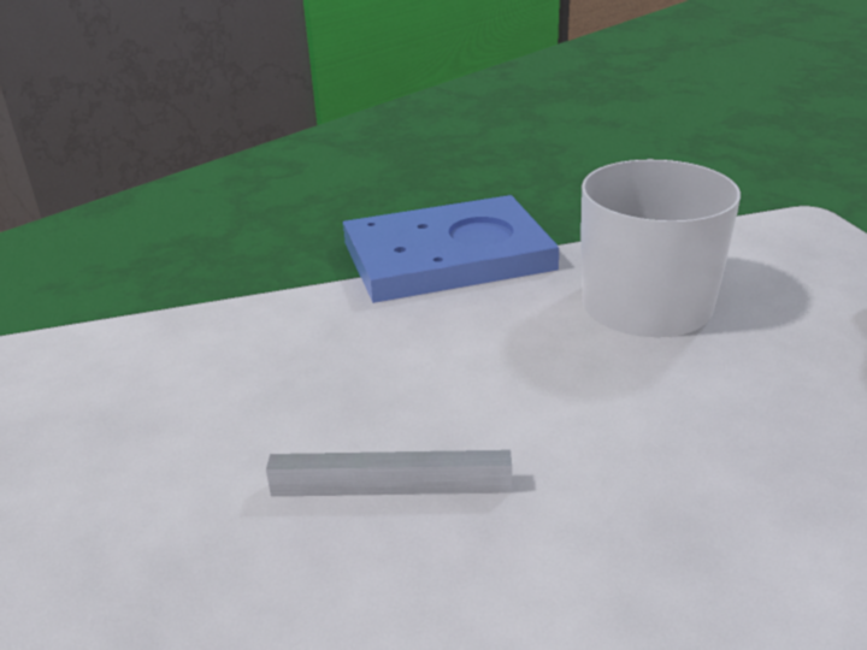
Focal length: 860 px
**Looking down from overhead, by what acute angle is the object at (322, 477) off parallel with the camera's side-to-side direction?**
1 deg

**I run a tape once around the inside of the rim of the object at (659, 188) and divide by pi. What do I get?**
2.6 inches

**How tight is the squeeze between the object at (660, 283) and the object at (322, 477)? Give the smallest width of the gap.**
4.3 inches

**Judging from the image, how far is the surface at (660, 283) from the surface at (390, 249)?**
5.6 inches

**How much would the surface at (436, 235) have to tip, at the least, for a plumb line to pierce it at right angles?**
0 deg

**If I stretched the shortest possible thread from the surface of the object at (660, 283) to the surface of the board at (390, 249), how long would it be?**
0.8 inches

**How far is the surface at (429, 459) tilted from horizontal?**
0 deg

